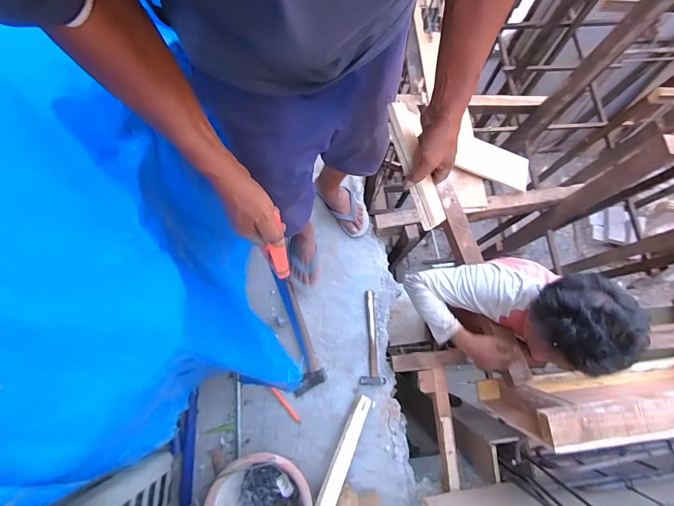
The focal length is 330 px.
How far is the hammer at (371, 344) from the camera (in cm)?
107.6
